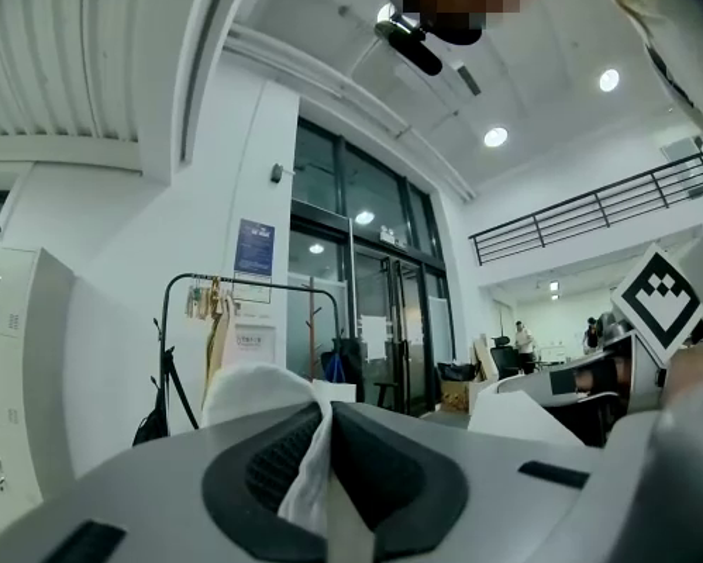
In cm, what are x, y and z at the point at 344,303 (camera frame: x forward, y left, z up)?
(251.0, 8.2, -25.8)

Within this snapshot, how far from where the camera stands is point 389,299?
3.058m

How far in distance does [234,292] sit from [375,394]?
6.837ft

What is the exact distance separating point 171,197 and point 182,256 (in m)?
0.498

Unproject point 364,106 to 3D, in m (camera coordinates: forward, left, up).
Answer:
(2.987, -0.269, 2.861)

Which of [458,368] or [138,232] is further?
[458,368]

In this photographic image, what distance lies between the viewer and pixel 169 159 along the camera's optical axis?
1034 mm

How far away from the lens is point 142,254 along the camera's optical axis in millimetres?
1032

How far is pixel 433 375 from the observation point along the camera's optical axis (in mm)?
3248

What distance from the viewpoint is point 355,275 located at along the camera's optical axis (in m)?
2.627

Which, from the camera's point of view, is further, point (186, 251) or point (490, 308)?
point (490, 308)

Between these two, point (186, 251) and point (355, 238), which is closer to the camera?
point (186, 251)

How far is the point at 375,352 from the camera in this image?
8.621 feet

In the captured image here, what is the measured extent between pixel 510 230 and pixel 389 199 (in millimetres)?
3141

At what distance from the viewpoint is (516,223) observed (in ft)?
14.545

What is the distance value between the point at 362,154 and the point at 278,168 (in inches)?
94.19

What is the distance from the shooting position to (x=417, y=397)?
9.794 feet
